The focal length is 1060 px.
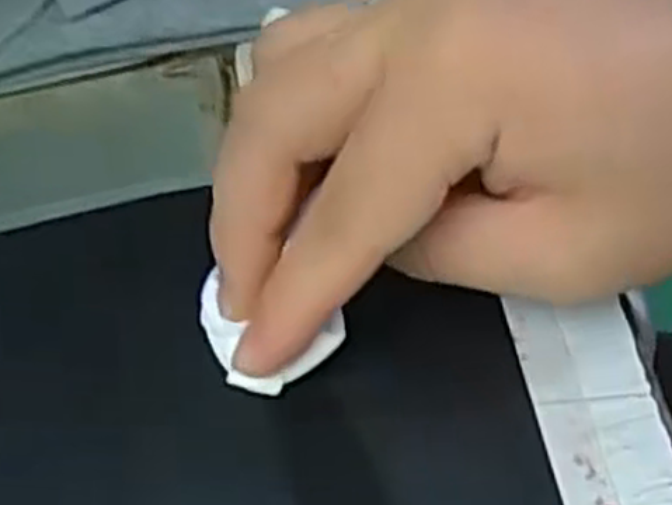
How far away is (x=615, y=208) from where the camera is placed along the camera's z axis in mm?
208

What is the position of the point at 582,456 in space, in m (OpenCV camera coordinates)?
(0.050, 0.041, 0.216)

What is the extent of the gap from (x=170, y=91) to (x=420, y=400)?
0.417ft

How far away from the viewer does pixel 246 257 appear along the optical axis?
0.764 feet

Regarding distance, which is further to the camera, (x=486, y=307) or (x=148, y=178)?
(x=148, y=178)

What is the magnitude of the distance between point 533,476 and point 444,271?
4.7 centimetres

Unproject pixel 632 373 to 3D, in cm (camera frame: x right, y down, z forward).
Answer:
(6.3, 2.6, 22.5)

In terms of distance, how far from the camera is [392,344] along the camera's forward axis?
9.17 inches

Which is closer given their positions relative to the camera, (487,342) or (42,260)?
(487,342)

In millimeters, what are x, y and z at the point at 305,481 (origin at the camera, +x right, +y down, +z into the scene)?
(-6, 48, 227)

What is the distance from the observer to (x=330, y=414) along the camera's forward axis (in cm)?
23.1

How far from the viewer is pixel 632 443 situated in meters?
0.216

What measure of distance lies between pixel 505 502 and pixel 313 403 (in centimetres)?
4.7

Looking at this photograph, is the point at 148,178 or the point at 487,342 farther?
the point at 148,178

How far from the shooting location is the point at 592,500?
0.210 metres

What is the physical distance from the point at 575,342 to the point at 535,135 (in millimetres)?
53

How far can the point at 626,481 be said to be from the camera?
21.1cm

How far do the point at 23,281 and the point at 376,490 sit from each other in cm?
11.0

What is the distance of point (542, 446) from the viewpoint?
0.216 metres

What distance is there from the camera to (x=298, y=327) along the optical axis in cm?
22.2
